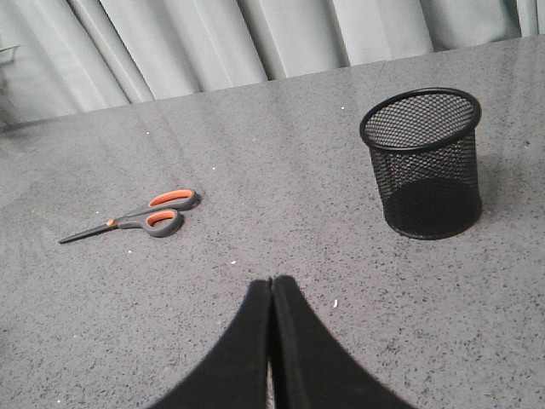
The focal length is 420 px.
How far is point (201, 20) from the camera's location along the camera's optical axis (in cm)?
72.1

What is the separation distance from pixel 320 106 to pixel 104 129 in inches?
18.86

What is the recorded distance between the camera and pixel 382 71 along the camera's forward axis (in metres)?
0.631

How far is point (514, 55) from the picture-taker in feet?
1.765

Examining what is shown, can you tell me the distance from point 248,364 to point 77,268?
0.477 m

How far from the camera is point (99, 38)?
82.8 centimetres

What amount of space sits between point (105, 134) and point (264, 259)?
56.8cm

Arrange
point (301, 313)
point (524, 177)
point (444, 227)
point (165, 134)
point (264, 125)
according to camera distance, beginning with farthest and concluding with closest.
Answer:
point (165, 134) → point (264, 125) → point (524, 177) → point (444, 227) → point (301, 313)

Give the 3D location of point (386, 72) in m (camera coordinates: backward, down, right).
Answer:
(-0.625, -0.183, 0.165)

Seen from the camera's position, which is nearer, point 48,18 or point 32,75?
point 48,18

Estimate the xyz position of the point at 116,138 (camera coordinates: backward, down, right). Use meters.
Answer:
(-0.787, -0.107, -0.300)

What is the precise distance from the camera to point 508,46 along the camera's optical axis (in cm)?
56.3

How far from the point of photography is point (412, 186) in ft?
1.048

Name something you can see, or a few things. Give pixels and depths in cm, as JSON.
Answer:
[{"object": "bucket", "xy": [427, 165], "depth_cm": 30.2}, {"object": "scissors", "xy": [135, 218], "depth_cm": 52.5}]

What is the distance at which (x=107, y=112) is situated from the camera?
36.94 inches

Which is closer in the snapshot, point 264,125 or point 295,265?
point 295,265

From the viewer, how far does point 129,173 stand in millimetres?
649

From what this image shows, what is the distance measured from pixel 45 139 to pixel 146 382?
0.778 m
